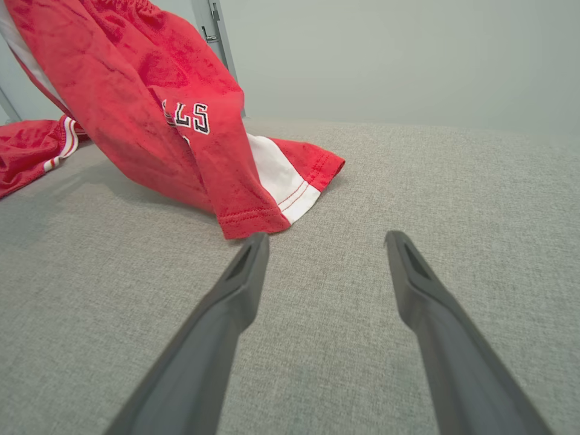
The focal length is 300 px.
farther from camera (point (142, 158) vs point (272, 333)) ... point (142, 158)
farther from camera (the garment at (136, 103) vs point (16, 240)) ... point (16, 240)
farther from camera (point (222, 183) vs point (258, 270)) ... point (222, 183)
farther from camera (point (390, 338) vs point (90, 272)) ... point (90, 272)
